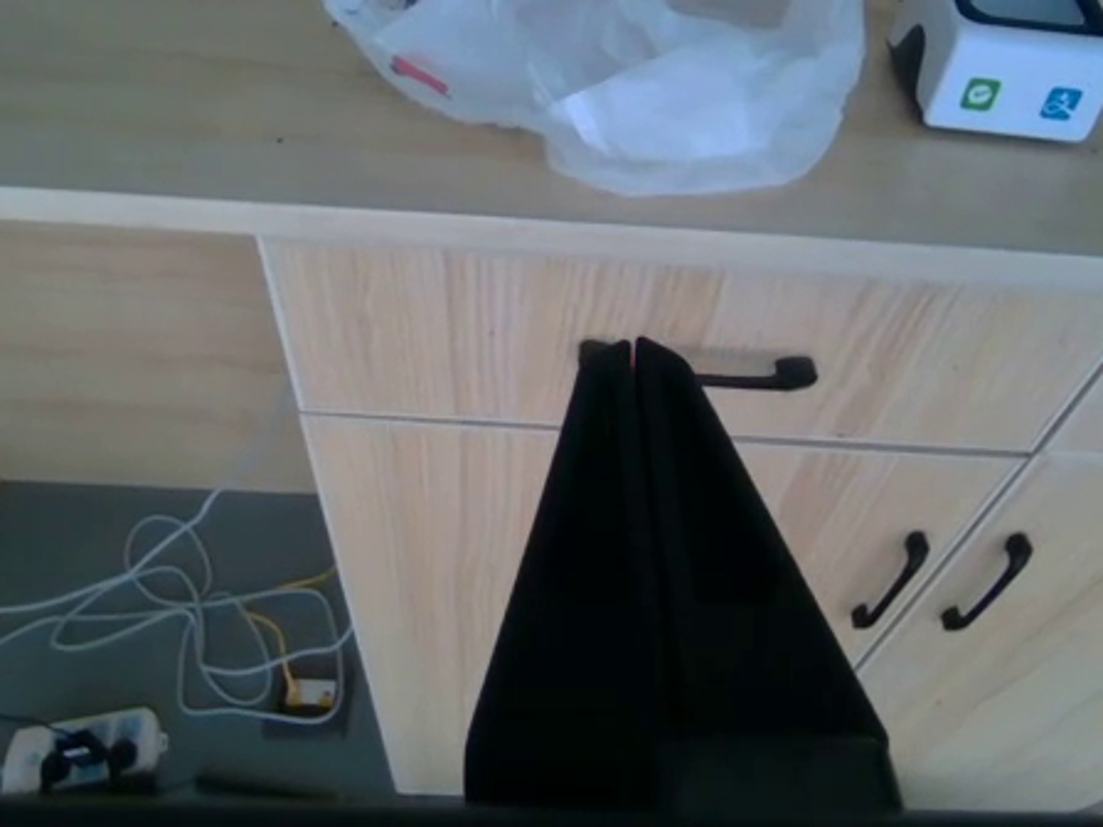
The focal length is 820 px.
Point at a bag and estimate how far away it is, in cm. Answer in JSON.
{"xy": [604, 43], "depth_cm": 29.2}
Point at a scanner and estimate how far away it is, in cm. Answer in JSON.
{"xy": [1015, 43], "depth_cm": 42.7}
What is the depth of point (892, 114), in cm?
46.7
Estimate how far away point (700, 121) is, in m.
0.282
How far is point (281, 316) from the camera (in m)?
0.417
